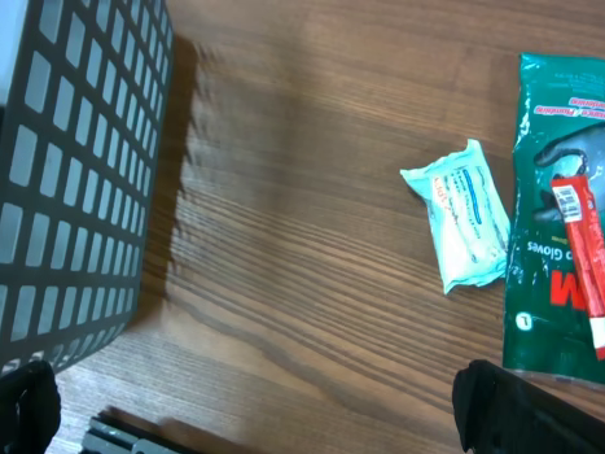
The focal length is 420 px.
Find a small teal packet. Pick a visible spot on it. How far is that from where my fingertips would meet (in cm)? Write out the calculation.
Where the fingertips would meet: pixel (258, 383), depth ≈ 9.5 cm
Small teal packet: pixel (452, 183), depth ≈ 36.2 cm
Ahead = object depth - fingertip depth = 36.2 - 9.5 = 26.7 cm
Right of the fingertips ≈ 16.5 cm
Down from the fingertips ≈ -7.7 cm
Distance = √(ahead² + right² + down²) = √(26.7² + 16.5² + (-7.7)²) = 32.3 cm
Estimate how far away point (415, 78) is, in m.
0.422
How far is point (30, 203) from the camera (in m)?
0.199
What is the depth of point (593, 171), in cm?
36.7
